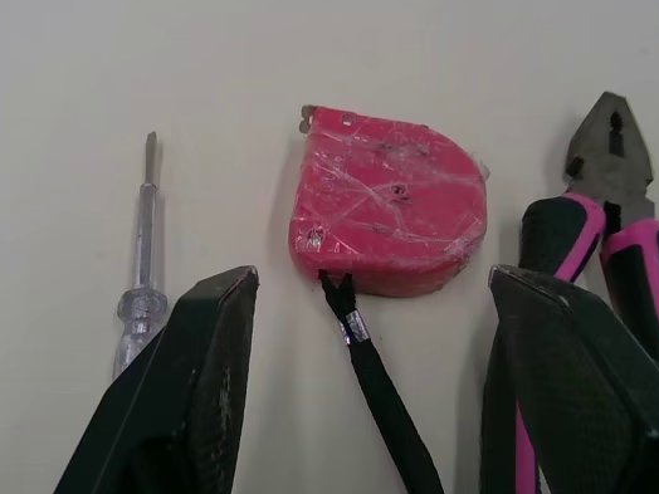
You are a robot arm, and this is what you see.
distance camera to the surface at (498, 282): 109 mm.
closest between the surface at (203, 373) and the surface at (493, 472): The surface at (203, 373).
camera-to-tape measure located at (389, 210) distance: 149 mm.
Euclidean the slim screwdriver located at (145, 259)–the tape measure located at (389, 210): 78 mm.
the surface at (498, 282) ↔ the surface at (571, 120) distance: 118 mm.
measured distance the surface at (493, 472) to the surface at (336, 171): 94 mm.
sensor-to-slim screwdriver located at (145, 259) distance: 157 mm.
